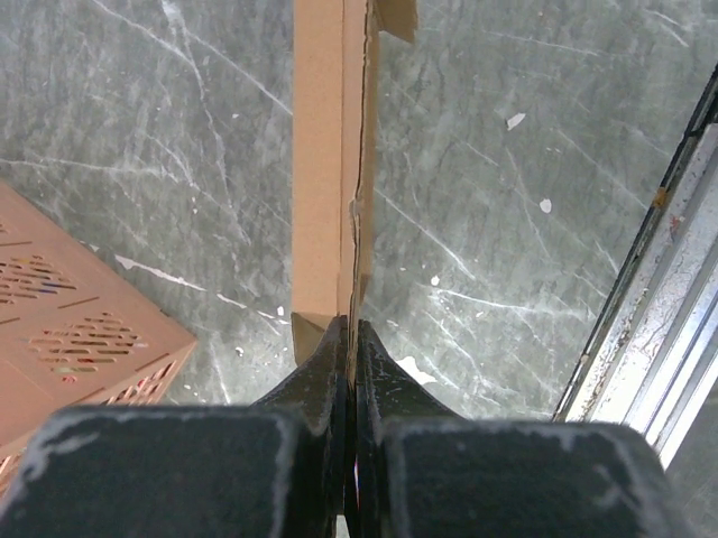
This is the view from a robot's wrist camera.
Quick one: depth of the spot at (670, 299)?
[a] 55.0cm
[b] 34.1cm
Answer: b
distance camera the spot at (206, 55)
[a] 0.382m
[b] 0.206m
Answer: a
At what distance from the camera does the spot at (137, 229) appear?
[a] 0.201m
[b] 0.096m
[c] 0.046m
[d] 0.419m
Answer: d
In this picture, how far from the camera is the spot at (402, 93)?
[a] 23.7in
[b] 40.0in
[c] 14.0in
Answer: c
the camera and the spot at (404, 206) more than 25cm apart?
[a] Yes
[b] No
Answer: a
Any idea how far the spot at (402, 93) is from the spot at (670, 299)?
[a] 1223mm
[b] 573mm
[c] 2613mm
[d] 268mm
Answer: d
